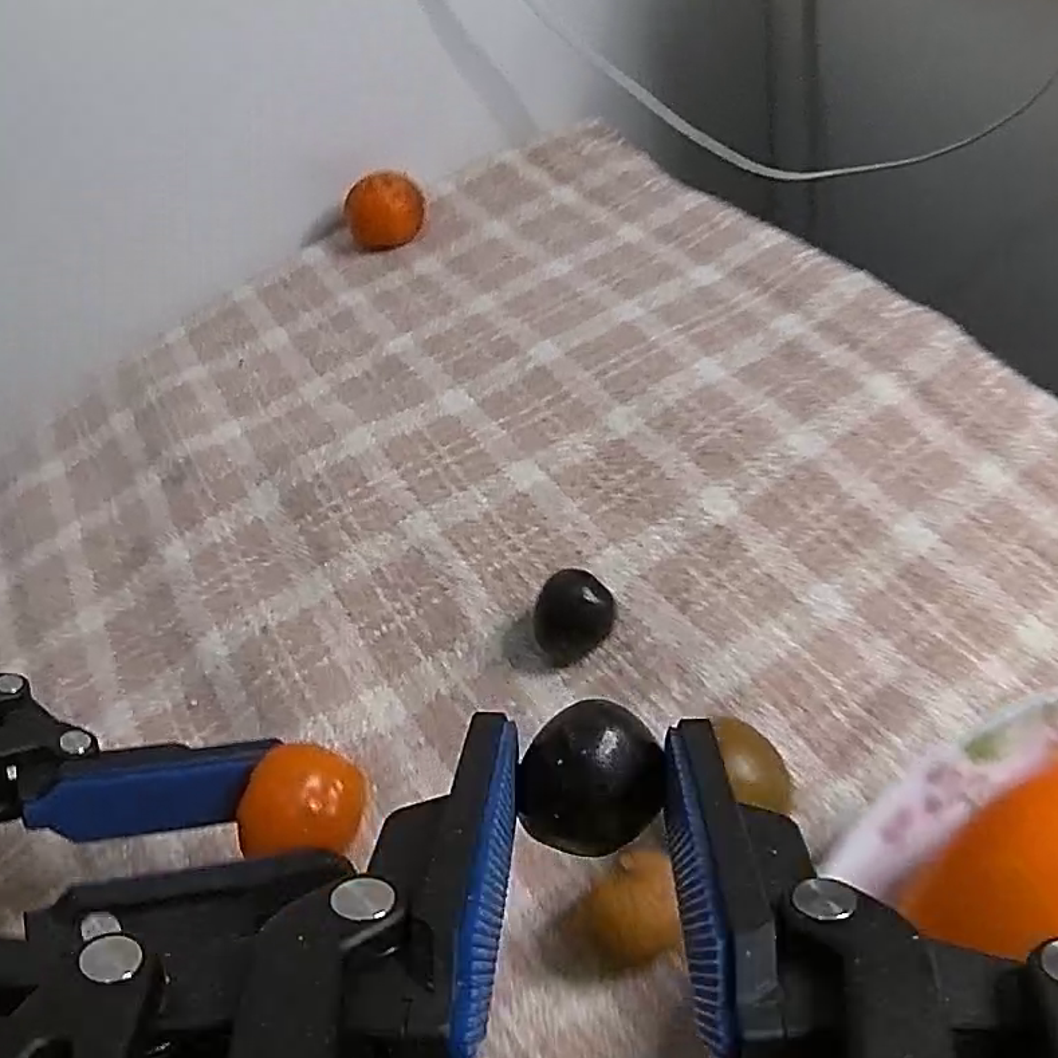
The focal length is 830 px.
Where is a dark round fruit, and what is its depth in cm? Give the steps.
Pixel: (593, 766)
Endpoints: (535, 836), (645, 726)
Span in the image = sqrt((645 - 535)**2 + (836 - 726)**2) = 156 px
True span ~ 2.4 cm
Distance = focal length * true span / span in the image = 830 * 2.4 / 156 = 12.8 cm
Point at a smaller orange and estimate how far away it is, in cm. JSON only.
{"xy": [303, 797], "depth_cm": 14.0}
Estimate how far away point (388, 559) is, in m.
0.255
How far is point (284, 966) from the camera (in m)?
0.067
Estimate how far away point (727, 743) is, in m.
0.177
